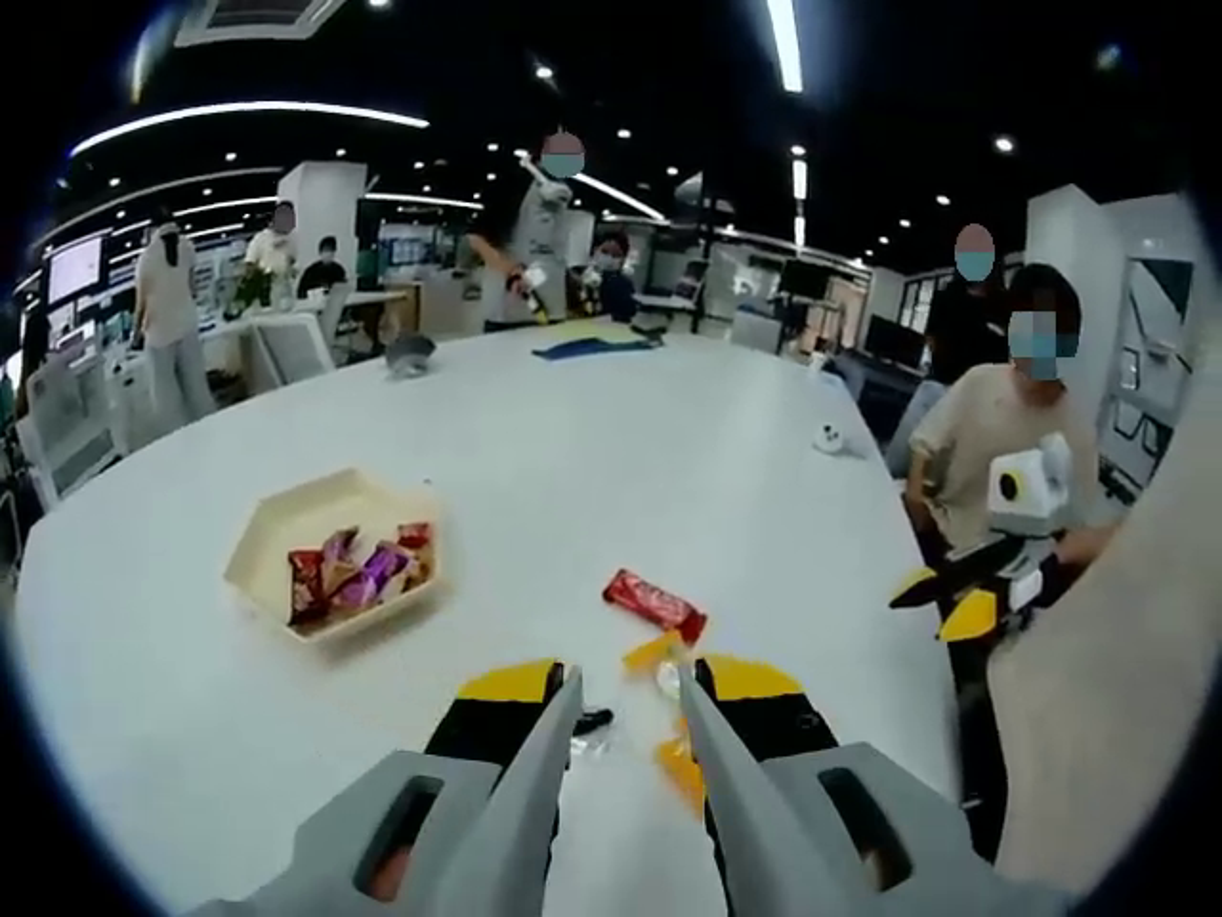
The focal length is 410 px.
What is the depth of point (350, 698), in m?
0.19
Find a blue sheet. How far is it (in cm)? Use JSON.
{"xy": [592, 346], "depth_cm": 112.9}
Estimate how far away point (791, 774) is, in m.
0.05
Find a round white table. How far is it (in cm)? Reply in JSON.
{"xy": [631, 440], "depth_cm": 60.4}
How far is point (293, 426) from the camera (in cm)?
49.1
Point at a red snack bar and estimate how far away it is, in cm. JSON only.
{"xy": [655, 604], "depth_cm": 30.1}
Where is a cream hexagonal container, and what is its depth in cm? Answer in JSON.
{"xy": [306, 509], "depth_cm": 31.0}
